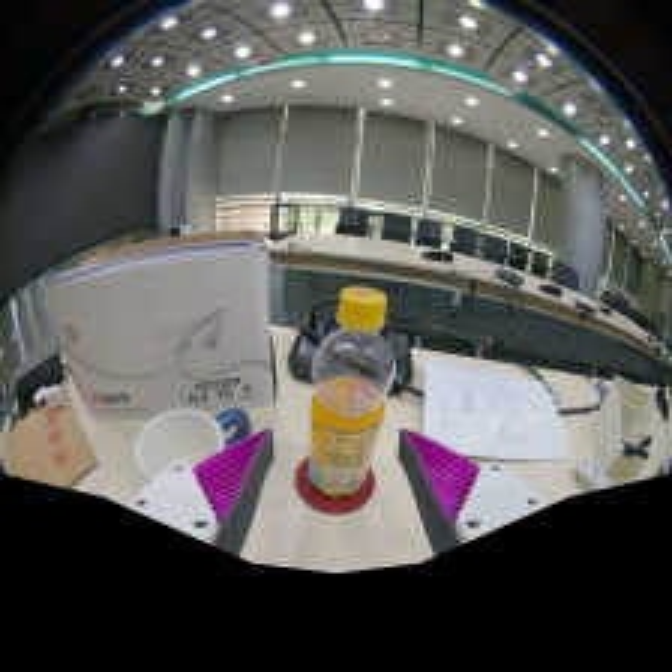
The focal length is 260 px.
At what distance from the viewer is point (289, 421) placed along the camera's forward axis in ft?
1.111

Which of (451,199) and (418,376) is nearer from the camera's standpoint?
(418,376)

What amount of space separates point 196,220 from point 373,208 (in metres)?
3.193

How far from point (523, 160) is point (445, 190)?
8.033 ft

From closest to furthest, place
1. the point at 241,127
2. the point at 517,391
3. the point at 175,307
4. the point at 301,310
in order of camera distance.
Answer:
the point at 175,307 < the point at 517,391 < the point at 301,310 < the point at 241,127

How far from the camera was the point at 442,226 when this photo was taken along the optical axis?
4337 mm

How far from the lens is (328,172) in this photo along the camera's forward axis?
410.2 cm

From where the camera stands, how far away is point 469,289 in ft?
4.635

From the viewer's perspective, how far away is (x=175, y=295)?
0.752 feet

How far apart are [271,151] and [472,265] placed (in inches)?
167.42

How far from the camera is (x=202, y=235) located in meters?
0.410

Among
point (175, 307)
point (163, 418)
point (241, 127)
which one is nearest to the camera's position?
point (163, 418)

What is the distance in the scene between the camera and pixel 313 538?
0.195 metres

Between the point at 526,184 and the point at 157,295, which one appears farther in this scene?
the point at 526,184

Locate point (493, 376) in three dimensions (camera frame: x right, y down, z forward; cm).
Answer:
(30.4, 8.0, 43.8)

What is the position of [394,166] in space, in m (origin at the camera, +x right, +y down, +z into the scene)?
(1.078, -3.128, 4.044)

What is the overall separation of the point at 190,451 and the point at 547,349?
2.262m

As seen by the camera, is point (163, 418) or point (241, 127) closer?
point (163, 418)

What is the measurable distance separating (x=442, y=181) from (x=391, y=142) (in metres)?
1.239

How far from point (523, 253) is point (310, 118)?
17.125 feet

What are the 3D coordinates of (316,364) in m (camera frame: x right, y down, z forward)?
(-0.013, 0.020, 0.176)

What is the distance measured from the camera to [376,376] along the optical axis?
0.163 m

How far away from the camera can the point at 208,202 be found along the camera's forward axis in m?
3.925
